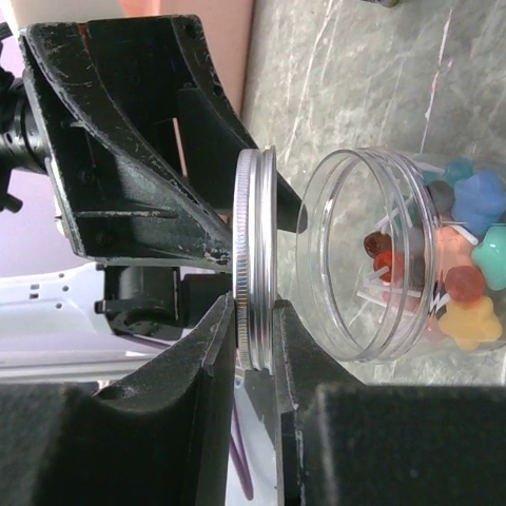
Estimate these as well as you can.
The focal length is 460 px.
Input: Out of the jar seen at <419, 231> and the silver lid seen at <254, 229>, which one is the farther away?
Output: jar
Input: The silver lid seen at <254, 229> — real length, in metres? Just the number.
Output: 0.070
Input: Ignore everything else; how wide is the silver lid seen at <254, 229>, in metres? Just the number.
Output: 0.012
